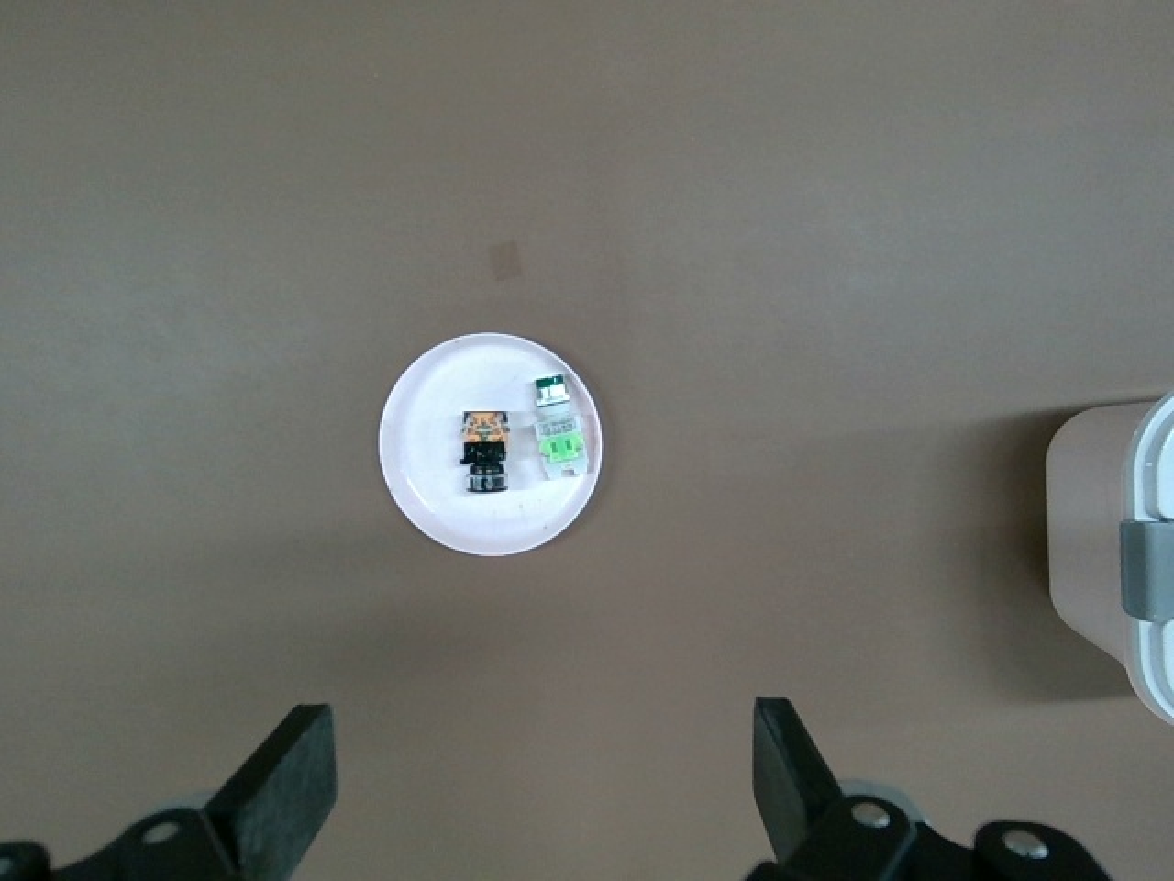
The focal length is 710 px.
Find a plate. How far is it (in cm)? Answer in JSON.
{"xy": [479, 371], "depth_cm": 59.7}
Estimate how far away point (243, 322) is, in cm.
59.9
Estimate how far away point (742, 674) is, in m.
0.622
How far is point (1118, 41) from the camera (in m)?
0.569
